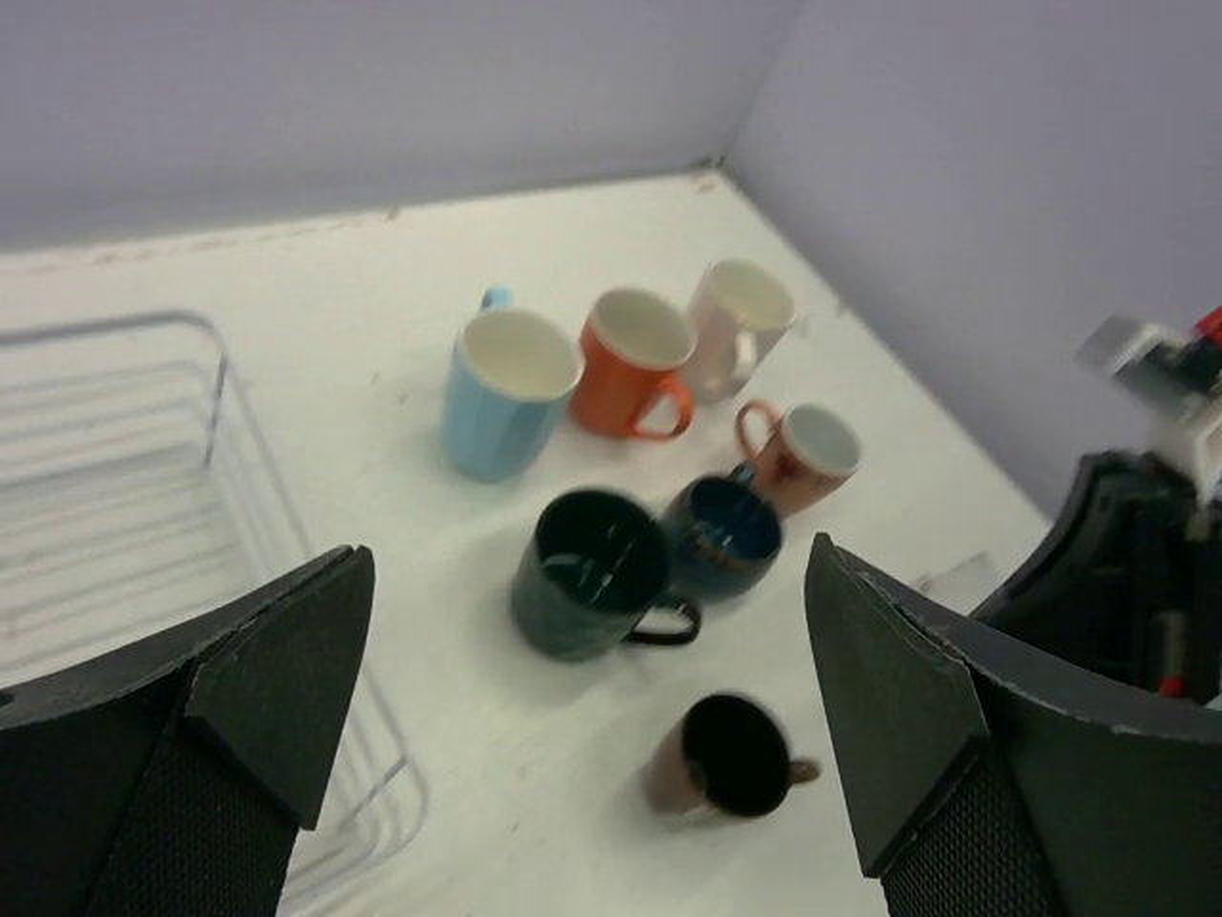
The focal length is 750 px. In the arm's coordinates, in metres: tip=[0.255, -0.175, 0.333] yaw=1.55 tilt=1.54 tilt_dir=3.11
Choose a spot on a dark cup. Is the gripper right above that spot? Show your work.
Dark cup: at (592, 577)
Going straight down, the gripper lands at: (399, 889)
Error right in the picture ≈ 0.095 m
Error up in the picture ≈ 0.194 m
Picture right, in the arm's axes = (cos(yaw), sin(yaw)) = (cos(1.55), sin(1.55)) = (0.021, 1.000)
Picture up, in the arm's axes = (-sin(yaw), cos(yaw)) = (-1.000, 0.021)
Move = error right × picture right + error up × picture up = 0.095 × (0.021, 1.000) + 0.194 × (-1.000, 0.021) = (-0.192, 0.099) m
Goal = tip + move = (0.255, -0.175) + (-0.192, 0.099) = (0.063, -0.076) m
Length of the move = √((-0.192)² + 0.099²) = 0.216 m
Lined up (within 0.02 m)? 0.216 ≥ 0.02, so no
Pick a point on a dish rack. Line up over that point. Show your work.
Dish rack: at (146, 507)
Going straight down, the gripper lands at: (399, 889)
Error right in the picture ≈ -0.188 m
Error up in the picture ≈ 0.194 m
Picture right, in the arm's axes = (cos(yaw), sin(yaw)) = (cos(1.55), sin(1.55)) = (0.021, 1.000)
Picture up, in the arm's axes = (-sin(yaw), cos(yaw)) = (-1.000, 0.021)
Move = error right × picture right + error up × picture up = -0.188 × (0.021, 1.000) + 0.194 × (-1.000, 0.021) = (-0.198, -0.184) m
Goal = tip + move = (0.255, -0.175) + (-0.198, -0.184) = (0.057, -0.359) m
Length of the move = √((-0.198)² + (-0.184)²) = 0.270 m
Lined up before the move (within 0.02 m)? 0.270 ≥ 0.02, so no
